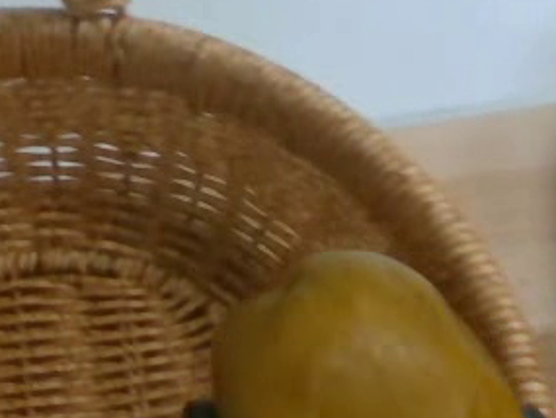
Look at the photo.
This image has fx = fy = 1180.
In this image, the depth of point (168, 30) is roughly 0.32 metres.
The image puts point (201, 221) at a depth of 0.34 metres.
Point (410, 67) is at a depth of 0.40 metres.
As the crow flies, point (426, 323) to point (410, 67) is 0.24 metres.
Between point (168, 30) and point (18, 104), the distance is 0.05 metres.
